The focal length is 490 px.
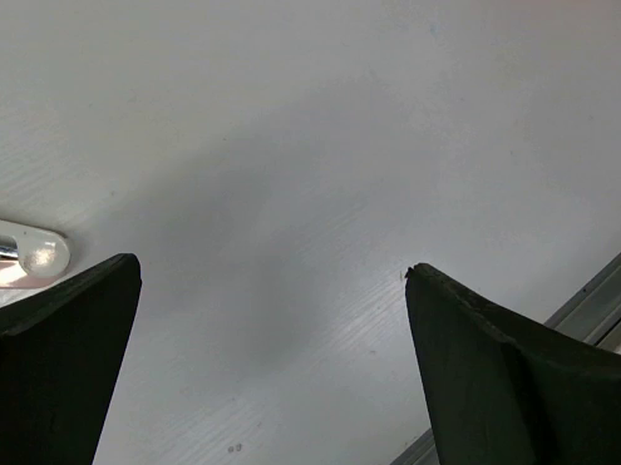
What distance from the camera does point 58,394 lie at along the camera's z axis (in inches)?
3.92

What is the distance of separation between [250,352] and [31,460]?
0.774ft

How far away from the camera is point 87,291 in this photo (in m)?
0.113

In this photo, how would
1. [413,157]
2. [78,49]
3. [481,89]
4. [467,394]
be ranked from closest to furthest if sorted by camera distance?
[467,394], [78,49], [413,157], [481,89]

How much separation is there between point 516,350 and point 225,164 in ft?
0.858

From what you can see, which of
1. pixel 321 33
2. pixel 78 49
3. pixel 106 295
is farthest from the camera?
pixel 321 33

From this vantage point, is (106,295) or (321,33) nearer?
(106,295)

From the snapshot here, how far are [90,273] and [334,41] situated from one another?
11.07 inches

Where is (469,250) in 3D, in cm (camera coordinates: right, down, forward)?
(12.4, 1.3, 39.2)

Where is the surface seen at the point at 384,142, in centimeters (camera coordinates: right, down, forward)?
(5.4, -6.7, 36.5)

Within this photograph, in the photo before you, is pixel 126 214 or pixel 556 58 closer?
pixel 126 214

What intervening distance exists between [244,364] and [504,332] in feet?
0.828

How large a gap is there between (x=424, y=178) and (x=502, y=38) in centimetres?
14.6

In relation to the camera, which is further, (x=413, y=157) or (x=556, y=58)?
(x=556, y=58)

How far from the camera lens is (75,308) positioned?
107 mm

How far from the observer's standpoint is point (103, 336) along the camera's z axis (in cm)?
12.2

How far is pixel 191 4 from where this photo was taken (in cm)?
31.3

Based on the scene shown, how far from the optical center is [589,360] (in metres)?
0.077

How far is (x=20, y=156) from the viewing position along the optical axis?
0.274 metres

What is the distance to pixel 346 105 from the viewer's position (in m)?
0.354

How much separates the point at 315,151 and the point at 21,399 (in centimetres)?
27.7

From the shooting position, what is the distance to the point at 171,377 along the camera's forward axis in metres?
0.304

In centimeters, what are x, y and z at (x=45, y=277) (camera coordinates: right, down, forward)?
(-14.2, 2.4, 25.8)
